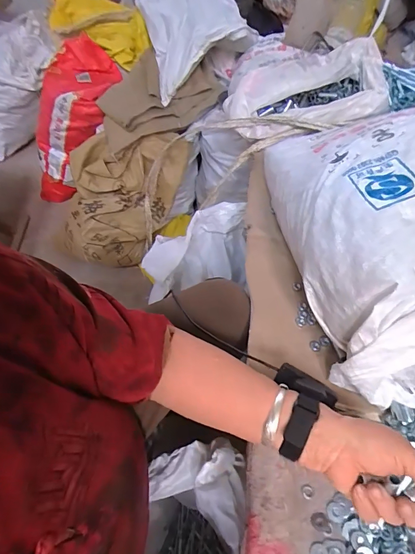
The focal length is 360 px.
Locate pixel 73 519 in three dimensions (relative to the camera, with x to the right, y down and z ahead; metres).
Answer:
(-0.101, 0.183, 0.270)

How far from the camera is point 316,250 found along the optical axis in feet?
1.442

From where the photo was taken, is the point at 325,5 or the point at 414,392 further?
the point at 325,5

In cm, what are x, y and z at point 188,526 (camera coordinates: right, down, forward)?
(-4.3, 55.1, 78.9)

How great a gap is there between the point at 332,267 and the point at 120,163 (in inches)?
30.73

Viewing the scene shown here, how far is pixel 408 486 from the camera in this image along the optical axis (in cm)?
34.8

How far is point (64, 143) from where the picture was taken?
1.126 metres

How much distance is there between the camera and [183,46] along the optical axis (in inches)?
40.25

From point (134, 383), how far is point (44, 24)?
1228mm

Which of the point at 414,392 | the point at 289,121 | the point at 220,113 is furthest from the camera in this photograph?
the point at 220,113

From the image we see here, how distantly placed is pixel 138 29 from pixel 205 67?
0.227 meters

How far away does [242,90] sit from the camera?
0.860m

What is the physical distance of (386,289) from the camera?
366 mm

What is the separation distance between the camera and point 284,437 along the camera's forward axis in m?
0.352

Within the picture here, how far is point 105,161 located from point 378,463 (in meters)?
0.968

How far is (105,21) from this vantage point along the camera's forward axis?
1096 millimetres

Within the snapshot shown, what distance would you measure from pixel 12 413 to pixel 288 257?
0.481m

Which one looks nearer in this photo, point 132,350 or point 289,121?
point 132,350

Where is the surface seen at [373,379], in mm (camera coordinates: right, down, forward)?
(198, 122, 425)

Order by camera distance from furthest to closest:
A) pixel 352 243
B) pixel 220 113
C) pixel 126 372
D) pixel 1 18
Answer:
pixel 1 18 → pixel 220 113 → pixel 352 243 → pixel 126 372

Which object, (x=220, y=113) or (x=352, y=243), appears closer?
(x=352, y=243)

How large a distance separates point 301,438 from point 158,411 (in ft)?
0.825

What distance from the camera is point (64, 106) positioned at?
1.018 m
